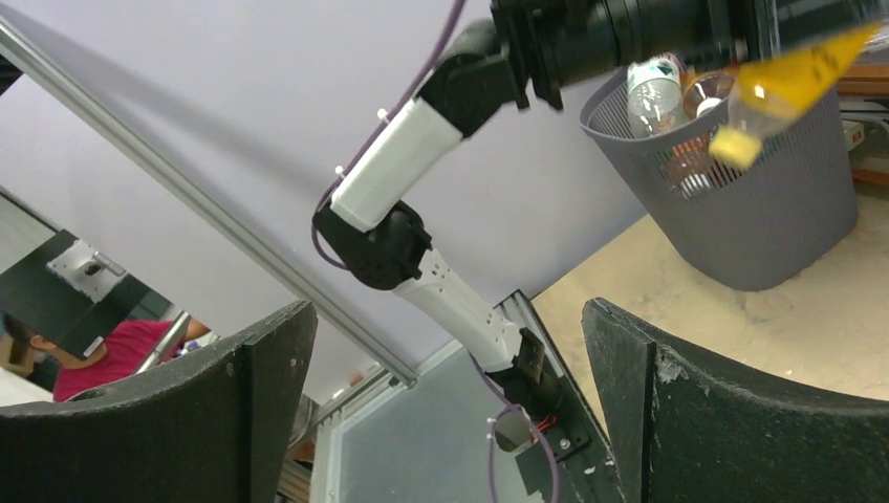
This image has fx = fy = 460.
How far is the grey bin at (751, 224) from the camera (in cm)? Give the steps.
Real size ≈ 28.7 cm
Edge pixels: (620, 175), (854, 196)
Apparent size = √((854 - 620)² + (196 - 175)²) = 235 px
Depth = focal length · real size / apparent size = 460 · 28.7 / 235 = 56.2 cm
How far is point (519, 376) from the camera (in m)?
0.626
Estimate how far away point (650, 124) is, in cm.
53.9
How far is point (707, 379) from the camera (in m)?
0.079
